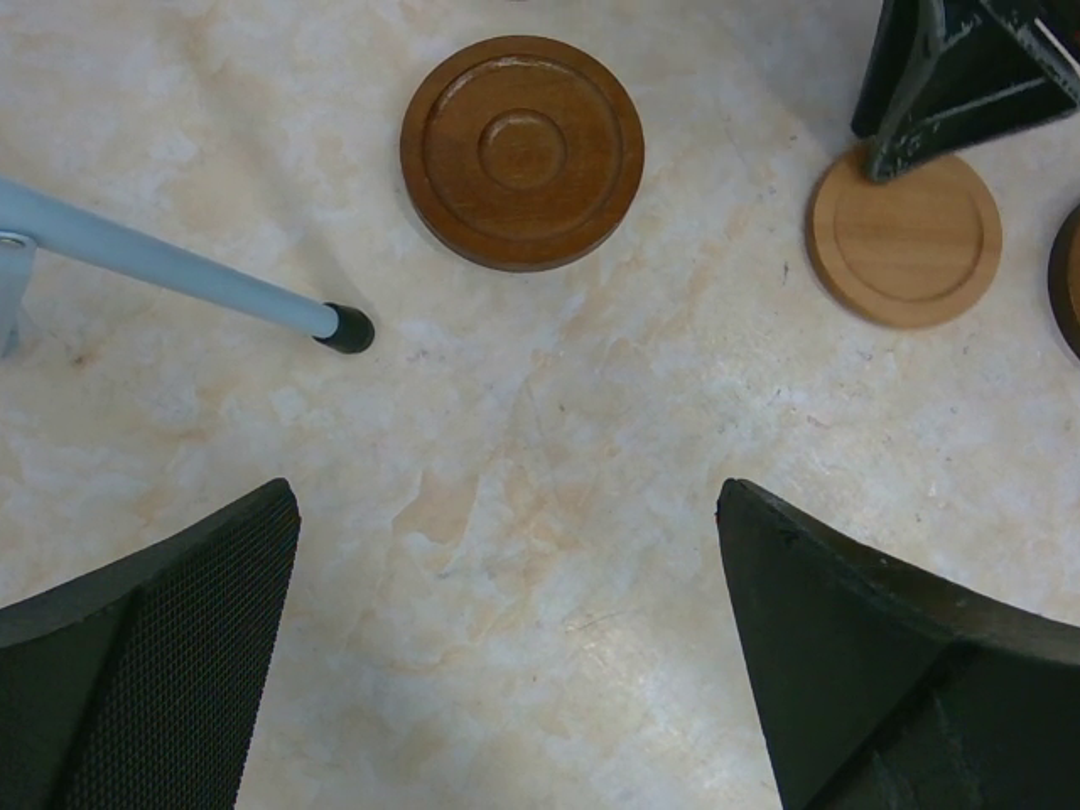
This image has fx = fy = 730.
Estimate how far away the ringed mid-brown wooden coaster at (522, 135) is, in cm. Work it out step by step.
Real size: about 11.0 cm
Edges: (408, 191), (637, 114)
Apparent size = sqrt((637 - 408)^2 + (191 - 114)^2) = 242 px
Distance = focal length * real size / apparent size = 730 * 11.0 / 242 = 33.2 cm
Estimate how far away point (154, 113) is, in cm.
33.4
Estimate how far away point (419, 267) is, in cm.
32.8
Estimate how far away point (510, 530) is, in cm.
31.4
